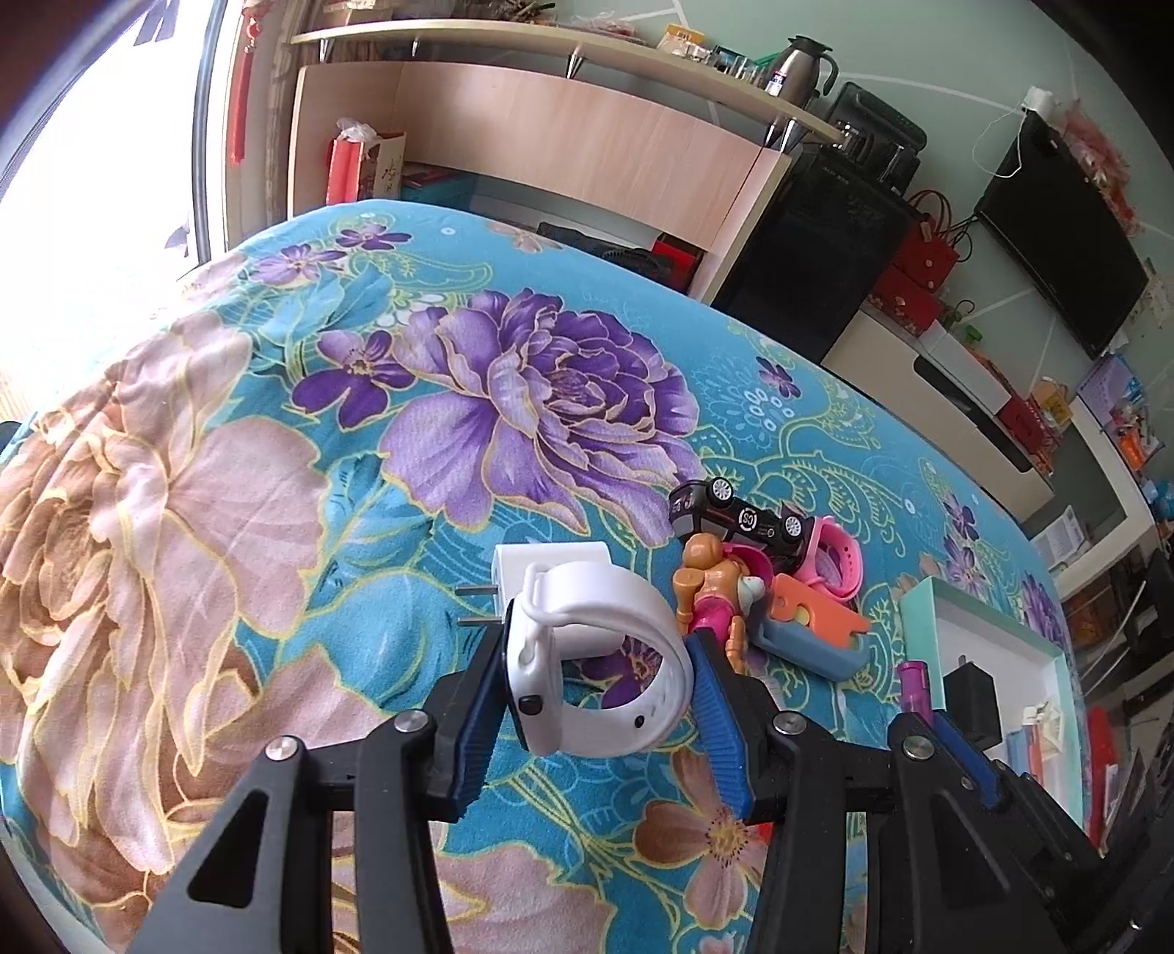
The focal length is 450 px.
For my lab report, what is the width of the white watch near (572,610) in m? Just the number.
0.042
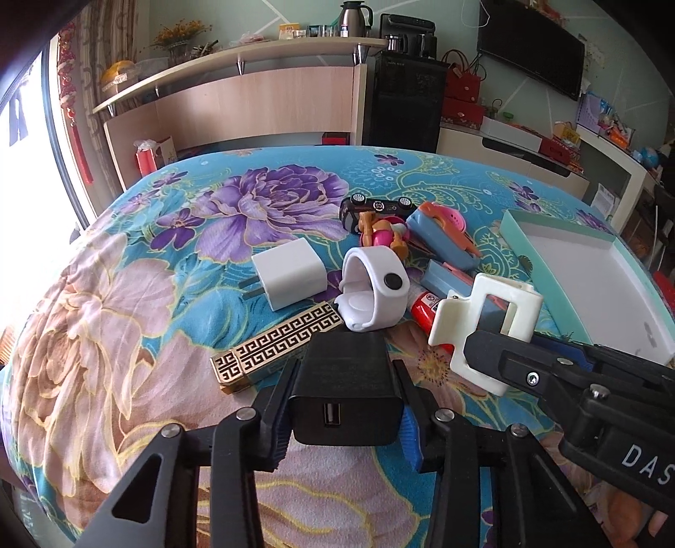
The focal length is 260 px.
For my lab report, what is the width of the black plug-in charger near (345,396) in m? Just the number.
0.039
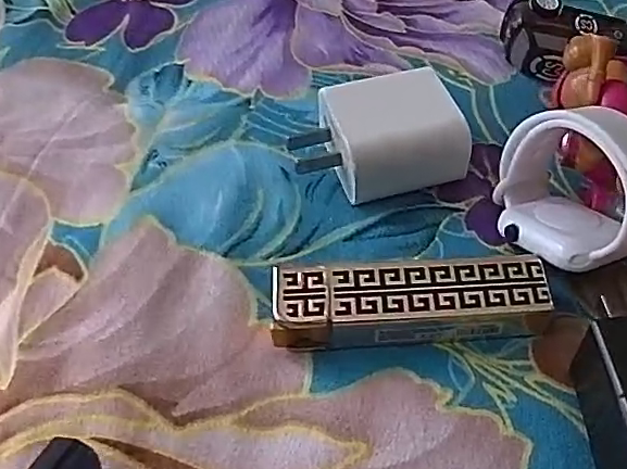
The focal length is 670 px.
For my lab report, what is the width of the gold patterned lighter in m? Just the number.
0.024
